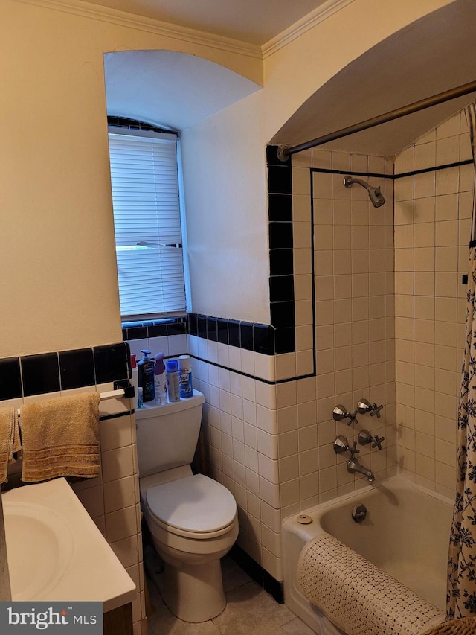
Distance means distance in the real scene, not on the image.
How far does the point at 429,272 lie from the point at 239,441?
119 centimetres

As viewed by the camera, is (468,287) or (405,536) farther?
(405,536)

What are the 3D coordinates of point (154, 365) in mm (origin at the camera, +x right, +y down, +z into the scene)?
(-410, 237, 2287)

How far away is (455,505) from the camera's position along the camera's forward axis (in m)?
1.43

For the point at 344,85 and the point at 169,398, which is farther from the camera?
the point at 169,398

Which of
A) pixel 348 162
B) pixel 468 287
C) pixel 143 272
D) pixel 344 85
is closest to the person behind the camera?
pixel 468 287

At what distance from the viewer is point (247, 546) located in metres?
2.25

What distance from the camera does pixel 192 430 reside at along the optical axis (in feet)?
7.66

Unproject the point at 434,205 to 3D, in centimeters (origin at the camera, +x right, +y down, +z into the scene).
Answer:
(89, -50, 210)

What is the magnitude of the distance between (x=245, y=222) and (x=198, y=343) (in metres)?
0.76

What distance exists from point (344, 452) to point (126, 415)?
1.08 metres

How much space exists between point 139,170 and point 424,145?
4.63 feet

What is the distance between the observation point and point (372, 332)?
7.39ft

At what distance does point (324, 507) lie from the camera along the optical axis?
6.94 ft

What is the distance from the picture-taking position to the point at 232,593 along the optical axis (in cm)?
214

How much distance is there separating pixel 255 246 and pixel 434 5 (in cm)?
102

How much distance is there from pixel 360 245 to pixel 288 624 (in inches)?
65.7

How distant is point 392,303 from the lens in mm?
2314

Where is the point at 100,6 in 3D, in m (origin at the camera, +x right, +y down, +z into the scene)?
(-0.46, -1.04, 1.57)

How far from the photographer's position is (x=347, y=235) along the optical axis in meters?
2.13

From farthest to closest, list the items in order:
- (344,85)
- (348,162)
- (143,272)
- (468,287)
1. (143,272)
2. (348,162)
3. (344,85)
4. (468,287)

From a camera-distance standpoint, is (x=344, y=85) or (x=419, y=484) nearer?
(x=344, y=85)

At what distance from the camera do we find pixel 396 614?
55.7 inches
